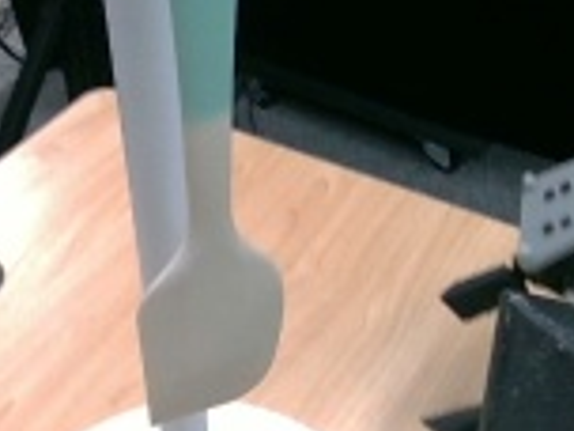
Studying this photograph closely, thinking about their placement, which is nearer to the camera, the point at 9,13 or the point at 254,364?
the point at 254,364

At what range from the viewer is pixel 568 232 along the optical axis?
0.359 meters

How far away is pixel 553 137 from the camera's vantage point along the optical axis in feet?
5.019

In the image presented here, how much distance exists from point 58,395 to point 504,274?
0.864 ft

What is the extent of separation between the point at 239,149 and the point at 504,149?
1129 millimetres

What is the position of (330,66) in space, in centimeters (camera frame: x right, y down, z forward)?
(7.2, -28.2, 166.0)

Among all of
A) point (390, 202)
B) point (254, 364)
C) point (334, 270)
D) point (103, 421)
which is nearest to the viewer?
point (254, 364)

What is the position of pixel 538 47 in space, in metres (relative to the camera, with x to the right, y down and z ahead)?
(0.381, -0.260, 1.444)

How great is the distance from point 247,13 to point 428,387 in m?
1.272

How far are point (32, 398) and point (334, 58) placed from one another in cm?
124.6

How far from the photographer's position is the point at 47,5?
1.448 metres

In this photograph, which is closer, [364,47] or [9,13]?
[364,47]

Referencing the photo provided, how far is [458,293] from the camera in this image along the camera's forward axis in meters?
0.480

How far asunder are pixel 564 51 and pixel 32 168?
1011 mm

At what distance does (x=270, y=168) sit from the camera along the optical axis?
65.9 centimetres

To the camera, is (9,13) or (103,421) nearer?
(103,421)

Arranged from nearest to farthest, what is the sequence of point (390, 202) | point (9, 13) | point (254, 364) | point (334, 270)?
point (254, 364) < point (334, 270) < point (390, 202) < point (9, 13)

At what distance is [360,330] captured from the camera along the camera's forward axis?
1.764 ft

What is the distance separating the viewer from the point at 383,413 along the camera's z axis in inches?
19.34

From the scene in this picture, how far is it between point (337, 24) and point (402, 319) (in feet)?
3.674

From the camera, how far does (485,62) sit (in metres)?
1.500

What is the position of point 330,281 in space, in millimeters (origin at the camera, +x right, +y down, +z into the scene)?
(27, 45, 569)

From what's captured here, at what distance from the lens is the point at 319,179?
2.131ft
